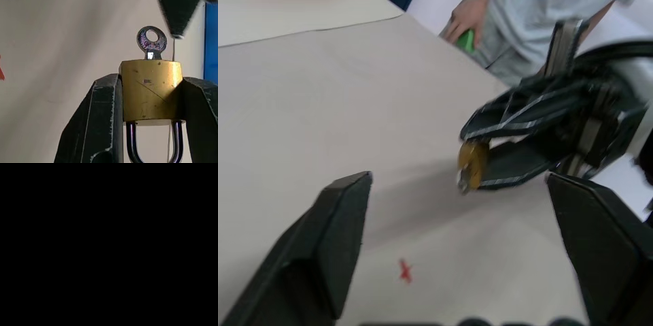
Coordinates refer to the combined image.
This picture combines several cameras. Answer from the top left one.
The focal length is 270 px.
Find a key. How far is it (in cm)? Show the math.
Position in the image: (150, 41)
Endpoints: (137, 42), (167, 42)
Apparent span = 167 - 137 = 30 px
Real span ≈ 1.3 cm
Distance from the camera = focal length · real span / apparent span = 270 · 1.3 / 30 = 11.7 cm
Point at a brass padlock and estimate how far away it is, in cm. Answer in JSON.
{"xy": [150, 90], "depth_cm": 9.8}
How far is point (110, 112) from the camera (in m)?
0.07
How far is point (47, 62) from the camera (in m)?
0.17
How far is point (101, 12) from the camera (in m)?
0.23
